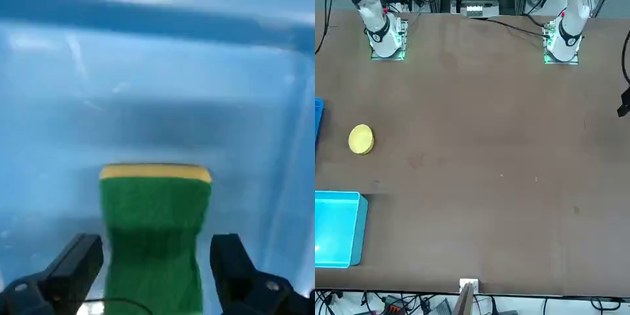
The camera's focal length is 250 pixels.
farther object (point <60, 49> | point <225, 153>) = point <225, 153>
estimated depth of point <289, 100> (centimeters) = 17.0
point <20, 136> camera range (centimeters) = 17.1
